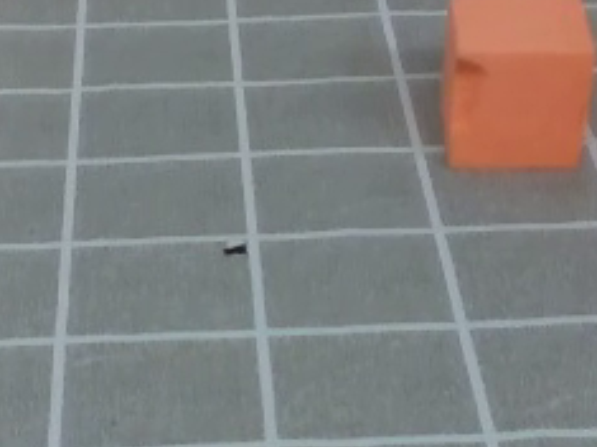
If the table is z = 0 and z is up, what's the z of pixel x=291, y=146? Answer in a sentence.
It's 0 cm up.

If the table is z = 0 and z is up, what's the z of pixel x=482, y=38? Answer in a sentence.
Its height is 4 cm.

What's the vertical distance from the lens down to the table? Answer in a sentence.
The camera is at 24 cm.

